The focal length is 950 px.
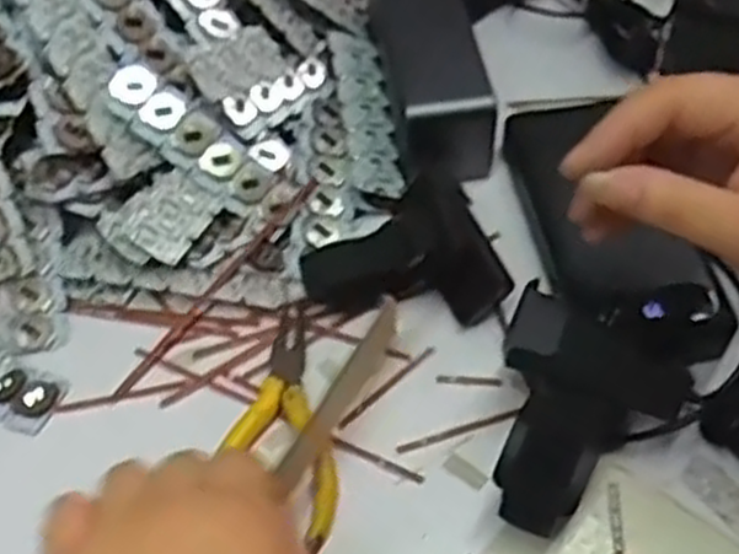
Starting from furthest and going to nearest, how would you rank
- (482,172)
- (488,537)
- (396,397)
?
(482,172) > (396,397) > (488,537)

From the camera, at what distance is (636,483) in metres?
0.389

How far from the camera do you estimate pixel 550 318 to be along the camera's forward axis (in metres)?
0.396

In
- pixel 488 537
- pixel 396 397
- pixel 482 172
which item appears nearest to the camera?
pixel 488 537

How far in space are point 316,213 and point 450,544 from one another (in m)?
0.182

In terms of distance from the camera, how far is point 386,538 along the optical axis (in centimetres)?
39.1

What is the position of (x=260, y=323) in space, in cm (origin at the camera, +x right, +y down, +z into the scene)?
(-5.2, 2.3, 45.4)

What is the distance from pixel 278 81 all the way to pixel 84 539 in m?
0.287

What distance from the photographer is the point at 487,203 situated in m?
0.503

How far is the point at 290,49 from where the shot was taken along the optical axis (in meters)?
0.519

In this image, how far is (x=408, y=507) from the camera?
1.306 feet

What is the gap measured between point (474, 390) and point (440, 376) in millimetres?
17

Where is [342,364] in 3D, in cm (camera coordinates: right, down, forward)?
(-1.3, 4.1, 44.2)

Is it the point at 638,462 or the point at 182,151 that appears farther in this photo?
the point at 182,151

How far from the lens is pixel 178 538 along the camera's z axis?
285 mm

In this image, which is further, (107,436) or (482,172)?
(482,172)

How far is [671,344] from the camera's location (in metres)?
0.421

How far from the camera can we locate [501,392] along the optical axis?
1.398 ft

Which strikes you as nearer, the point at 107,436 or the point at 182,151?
the point at 107,436

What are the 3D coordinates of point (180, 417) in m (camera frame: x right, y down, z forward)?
(-0.085, 0.063, 0.426)

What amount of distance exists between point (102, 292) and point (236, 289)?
0.216ft

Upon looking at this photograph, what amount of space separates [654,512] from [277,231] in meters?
0.223

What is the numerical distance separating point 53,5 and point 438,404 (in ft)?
0.868
